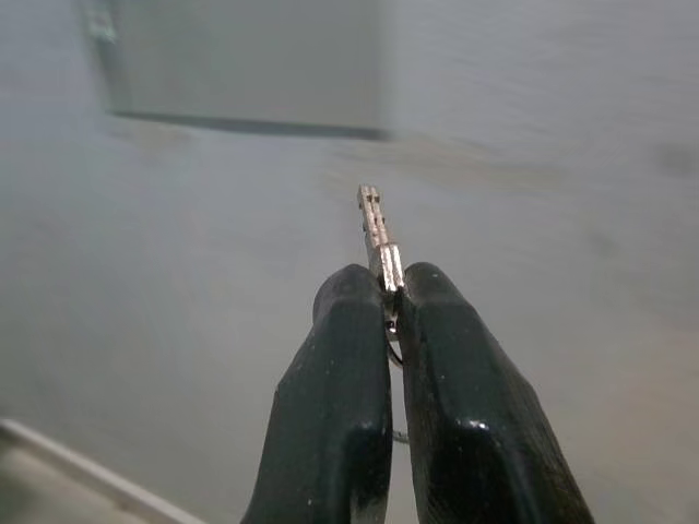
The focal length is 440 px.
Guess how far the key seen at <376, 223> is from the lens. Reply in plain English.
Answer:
Around 11.0 centimetres.
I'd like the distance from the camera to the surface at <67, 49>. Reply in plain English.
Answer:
It's 41.4 centimetres away.
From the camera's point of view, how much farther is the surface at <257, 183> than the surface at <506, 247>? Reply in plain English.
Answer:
The surface at <257, 183> is 6.9 centimetres farther back.
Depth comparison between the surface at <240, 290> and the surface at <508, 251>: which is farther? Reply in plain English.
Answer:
Looks like the surface at <240, 290>.
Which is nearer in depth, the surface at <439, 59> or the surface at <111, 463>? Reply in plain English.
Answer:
The surface at <439, 59>, I think.
